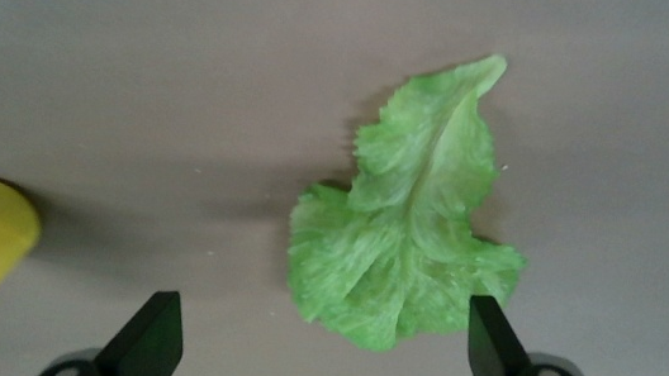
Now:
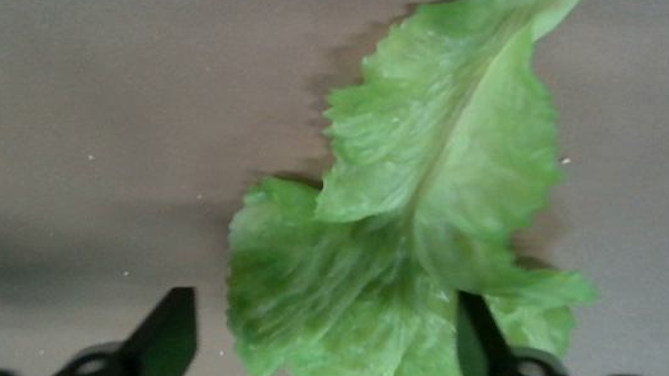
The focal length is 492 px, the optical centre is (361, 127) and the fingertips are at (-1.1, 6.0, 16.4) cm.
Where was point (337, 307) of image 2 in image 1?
[358, 271]
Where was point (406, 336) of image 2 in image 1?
[405, 290]
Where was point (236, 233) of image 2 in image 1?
[294, 220]
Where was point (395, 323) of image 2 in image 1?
[398, 282]
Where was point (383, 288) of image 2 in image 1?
[389, 258]
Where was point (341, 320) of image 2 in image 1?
[360, 283]
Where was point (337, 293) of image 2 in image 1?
[358, 260]
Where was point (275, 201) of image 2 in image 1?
[320, 199]
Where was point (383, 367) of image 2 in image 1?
[391, 312]
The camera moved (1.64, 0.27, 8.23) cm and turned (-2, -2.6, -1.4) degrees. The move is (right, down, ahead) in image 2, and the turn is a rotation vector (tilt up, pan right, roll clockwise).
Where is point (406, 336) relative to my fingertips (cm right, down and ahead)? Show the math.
Match in image 1: (405, 290)
Lens distortion: small
Corrected for the turn = (405, 290) rotated by (2, 2.6, 1.4) degrees = (423, 273)
Shift in y = 273 − 336 = -63 px
Pixels from centre = 273 − 127 = 146 px
Depth = (focal length × move down − pixels from centre × move ahead) ÷ shift = (492 × 0.27 − 146 × 8.23) ÷ (-63) = (132.84 − 1201.58) ÷ (-63) = -1068.74 ÷ (-63) = 17.0 cm
Right of the camera = (x − centre x) × depth ÷ focal length = (406 − 361) × 17.0 ÷ 492 = 1.6 cm
Down from the camera = (y − centre y) × depth ÷ focal length = (336 − 127) × 17.0 ÷ 492 = 7.2 cm
From the fingertips = (right, down, depth) − fingertips = (1.6, 7.2, 17.0) − (-1.1, 6.0, 16.4) = (2.7, 1.2, 0.6) cm
Between the fingers? maybe
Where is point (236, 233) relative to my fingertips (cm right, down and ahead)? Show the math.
Match in image 1: (294, 220)
Lens distortion: small
Corrected for the turn = (294, 220) rotated by (2, 2.6, 1.4) degrees = (315, 201)
Shift in x = 315 − 236 = 79 px
Pixels from centre = 315 − 361 = -46 px
Depth = (focal length × move right − pixels from centre × move ahead) ÷ shift = (492 × 1.64 − (-46) × 8.23) ÷ 79 = (806.88 − (-378.58)) ÷ 79 = 1185.46 ÷ 79 = 15.0 cm
Right of the camera = (x − centre x) × depth ÷ focal length = (236 − 361) × 15.0 ÷ 492 = -3.8 cm
Down from the camera = (y − centre y) × depth ÷ focal length = (233 − 127) × 15.0 ÷ 492 = 3.2 cm
From the fingertips = (right, down, depth) − fingertips = (-3.8, 3.2, 15.0) − (-1.1, 6.0, 16.4) = (-2.7, -2.8, -1.4) cm
Between the fingers? no
